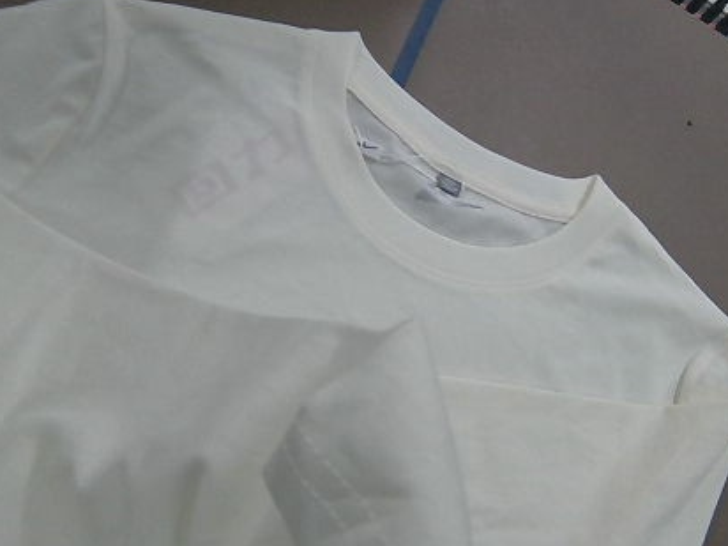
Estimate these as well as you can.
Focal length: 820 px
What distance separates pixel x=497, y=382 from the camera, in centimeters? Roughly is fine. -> 43 centimeters.
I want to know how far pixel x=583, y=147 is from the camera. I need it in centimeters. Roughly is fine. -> 49 centimeters.
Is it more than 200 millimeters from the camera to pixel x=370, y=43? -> Yep.
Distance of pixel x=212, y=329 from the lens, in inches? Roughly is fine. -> 15 inches.
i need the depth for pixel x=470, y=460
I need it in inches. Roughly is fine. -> 16 inches.
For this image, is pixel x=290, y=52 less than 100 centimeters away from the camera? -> Yep.
